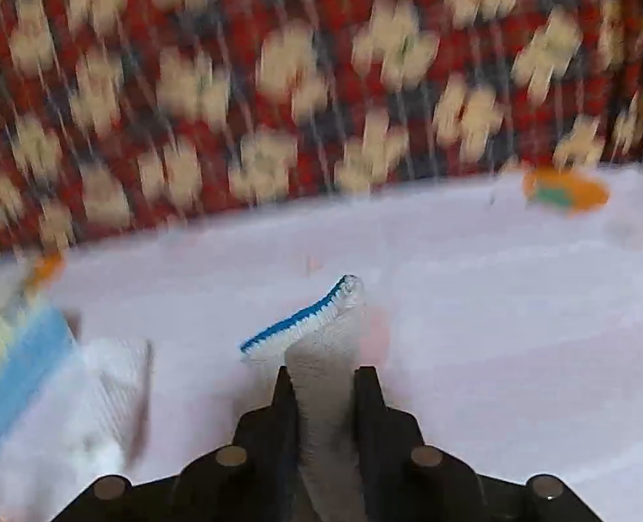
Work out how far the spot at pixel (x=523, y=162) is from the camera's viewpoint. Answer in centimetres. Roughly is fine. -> 37 centimetres
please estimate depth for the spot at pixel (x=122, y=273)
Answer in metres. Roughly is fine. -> 0.37 metres
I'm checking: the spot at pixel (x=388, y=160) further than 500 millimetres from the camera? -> No
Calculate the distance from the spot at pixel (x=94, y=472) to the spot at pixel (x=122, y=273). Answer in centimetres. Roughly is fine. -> 23 centimetres
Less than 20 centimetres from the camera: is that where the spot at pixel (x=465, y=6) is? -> No
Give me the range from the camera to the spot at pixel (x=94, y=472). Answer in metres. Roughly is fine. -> 0.18 metres
